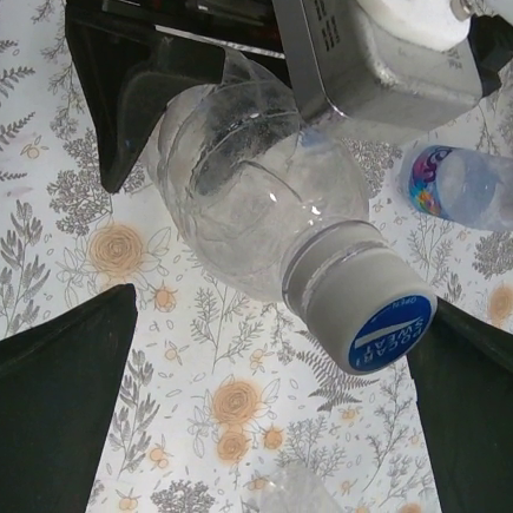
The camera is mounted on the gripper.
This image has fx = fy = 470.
The labelled bottle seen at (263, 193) stays where it is. Does the cap seen at (368, 307) need to move up or down in the image to get there?
A) up
B) down
A

relative to the labelled bottle, is the blue label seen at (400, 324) down or up in the photo
A) down
B) up
A

Looking at the picture, would you say the labelled bottle is left or right of the blue label?
A) left
B) right
A

